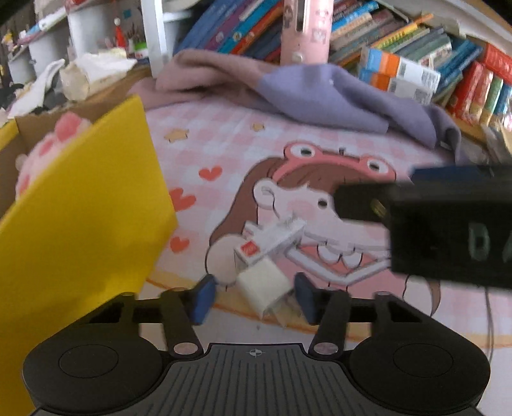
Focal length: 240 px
estimated width of the white charger block at pixel (x=264, y=285) (mm):
27
the pink plush toy at pixel (x=70, y=126) camera distance (mm):
102
closer to viewer the yellow cardboard box at pixel (x=82, y=239) vs the white charger block at pixel (x=264, y=285):
yellow cardboard box
